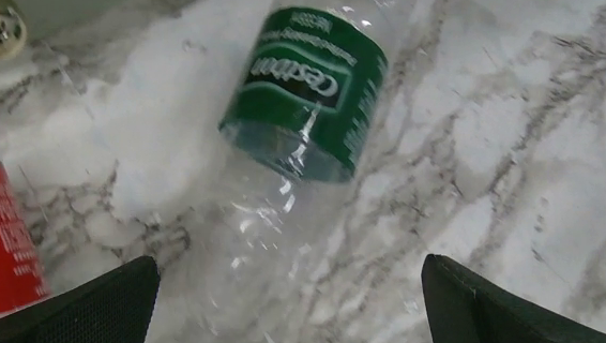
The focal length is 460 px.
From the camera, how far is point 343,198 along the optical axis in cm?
25.5

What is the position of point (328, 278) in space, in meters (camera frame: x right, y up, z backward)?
(0.013, -0.057, -0.244)

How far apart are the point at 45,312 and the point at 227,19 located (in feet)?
0.621

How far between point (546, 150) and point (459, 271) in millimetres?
228

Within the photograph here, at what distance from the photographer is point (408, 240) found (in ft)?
0.868

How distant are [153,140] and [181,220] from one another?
0.133 ft

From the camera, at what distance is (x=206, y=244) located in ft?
0.743

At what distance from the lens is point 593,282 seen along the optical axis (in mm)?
308

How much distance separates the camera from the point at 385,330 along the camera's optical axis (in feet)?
0.822

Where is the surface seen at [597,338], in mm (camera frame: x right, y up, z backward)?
(53, -30, -79)

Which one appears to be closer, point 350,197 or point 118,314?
point 118,314

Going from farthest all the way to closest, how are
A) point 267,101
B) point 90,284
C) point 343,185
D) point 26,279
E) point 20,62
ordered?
point 343,185, point 20,62, point 267,101, point 26,279, point 90,284

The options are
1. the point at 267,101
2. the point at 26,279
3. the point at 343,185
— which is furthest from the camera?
the point at 343,185

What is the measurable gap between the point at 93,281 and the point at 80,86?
0.133 m

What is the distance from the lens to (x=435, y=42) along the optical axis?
0.961ft

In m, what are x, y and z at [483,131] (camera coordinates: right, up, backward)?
(0.115, 0.025, -0.295)

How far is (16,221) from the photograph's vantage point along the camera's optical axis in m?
0.168

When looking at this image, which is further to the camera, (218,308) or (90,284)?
(218,308)

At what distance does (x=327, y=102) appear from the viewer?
0.628 feet

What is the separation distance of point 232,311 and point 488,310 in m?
0.154

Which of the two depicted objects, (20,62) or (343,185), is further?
(343,185)

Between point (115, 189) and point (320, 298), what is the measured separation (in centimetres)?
11.6

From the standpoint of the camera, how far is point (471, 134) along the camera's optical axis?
0.956 ft
